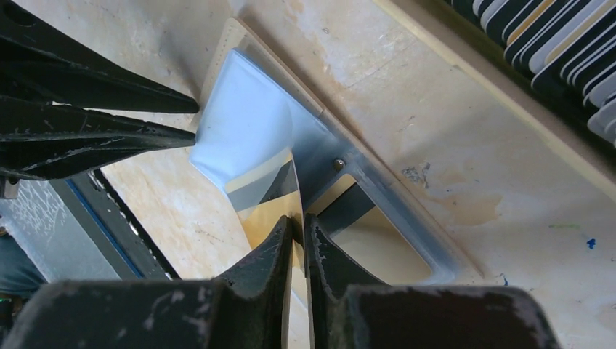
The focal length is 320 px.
Seen from the camera, pixel [171, 155] lies at a depth of 224mm.
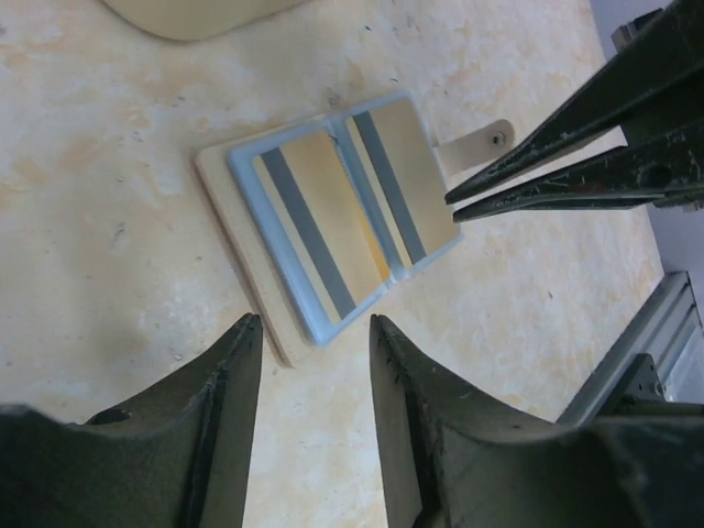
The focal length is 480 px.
Seen from the camera, pixel [691, 79] lies at a depth of 145mm.
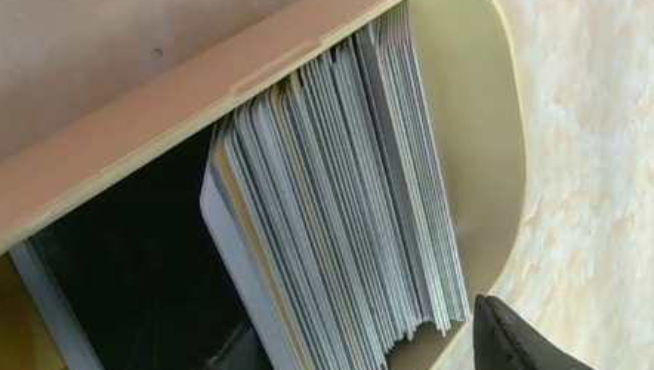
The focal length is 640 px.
Seen from the camera, pixel [176, 119] lies at a depth of 110mm.
